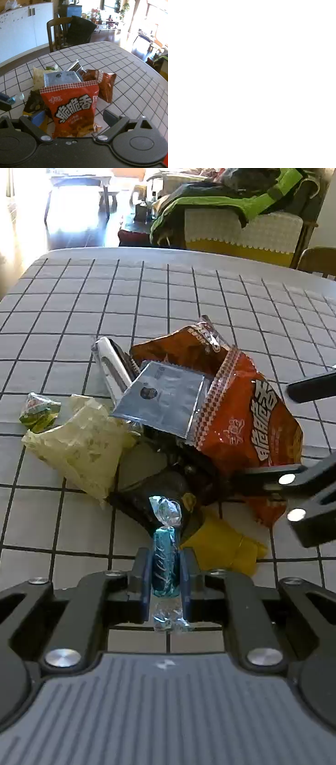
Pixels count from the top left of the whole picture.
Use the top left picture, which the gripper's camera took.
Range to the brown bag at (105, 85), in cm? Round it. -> It's roughly 21cm from the lens.
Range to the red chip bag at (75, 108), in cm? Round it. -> It's roughly 13cm from the lens.
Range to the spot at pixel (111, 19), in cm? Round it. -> It's roughly 289cm from the lens.
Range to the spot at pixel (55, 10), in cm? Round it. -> It's roughly 168cm from the lens.
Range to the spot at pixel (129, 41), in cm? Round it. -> It's roughly 297cm from the lens.
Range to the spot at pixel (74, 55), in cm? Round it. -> It's roughly 37cm from the lens.
